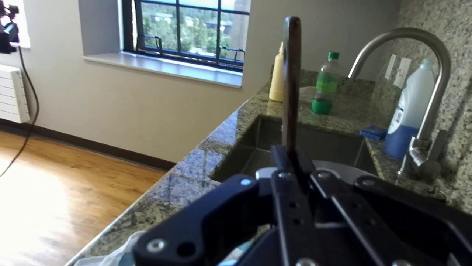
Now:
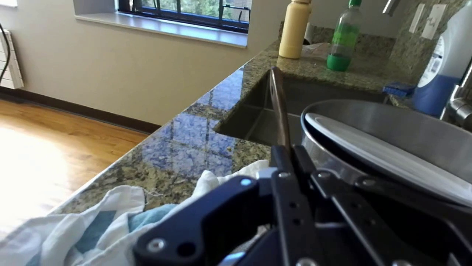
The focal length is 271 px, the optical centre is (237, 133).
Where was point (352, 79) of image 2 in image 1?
[333, 123]
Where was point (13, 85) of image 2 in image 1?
[19, 119]
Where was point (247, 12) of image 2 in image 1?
[242, 53]
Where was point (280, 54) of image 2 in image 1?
[270, 97]
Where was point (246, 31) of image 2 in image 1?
[241, 70]
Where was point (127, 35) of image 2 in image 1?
[130, 75]
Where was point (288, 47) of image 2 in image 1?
[276, 91]
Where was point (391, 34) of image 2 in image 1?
[371, 77]
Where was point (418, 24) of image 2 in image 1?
[391, 72]
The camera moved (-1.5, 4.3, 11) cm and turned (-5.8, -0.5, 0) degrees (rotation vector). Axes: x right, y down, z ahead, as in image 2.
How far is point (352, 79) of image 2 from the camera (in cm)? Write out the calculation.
Match in image 1: (333, 123)
Lens distortion: small
Corrected for the turn = (333, 123) rotated by (5.8, 0.5, 0) degrees = (337, 95)
Shift in y = 95 − 79 = 16 px
Pixels from centre = 95 − 133 = -38 px
Depth = (focal length × move down − pixels from centre × move ahead) ÷ shift = (271 × 4.3 − (-38) × 11) ÷ 16 = (1165.3 − (-418)) ÷ 16 = 1583.3 ÷ 16 = 99.0 cm
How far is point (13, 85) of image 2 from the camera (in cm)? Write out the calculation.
Match in image 1: (19, 119)
Lens distortion: small
Corrected for the turn = (19, 119) rotated by (5.8, 0.5, 0) degrees = (21, 91)
Shift in x = 21 − 13 = 8 px, too small to triangulate
Estimated depth ≈ 240.8 cm
